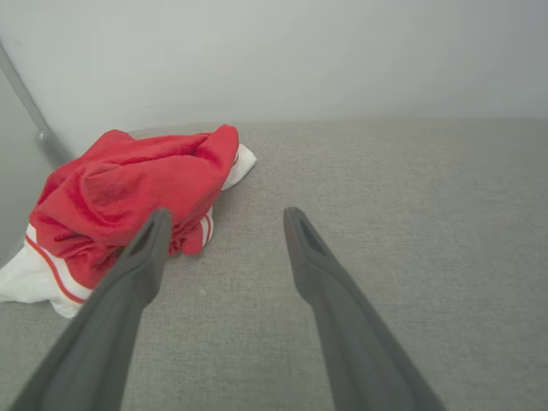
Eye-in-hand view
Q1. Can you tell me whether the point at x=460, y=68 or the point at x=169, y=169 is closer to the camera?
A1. The point at x=169, y=169

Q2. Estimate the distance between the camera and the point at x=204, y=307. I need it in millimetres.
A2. Around 206 mm

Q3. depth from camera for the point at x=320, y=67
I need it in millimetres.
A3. Around 522 mm

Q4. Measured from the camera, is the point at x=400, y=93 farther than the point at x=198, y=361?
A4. Yes

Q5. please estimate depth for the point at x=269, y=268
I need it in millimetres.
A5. Around 228 mm

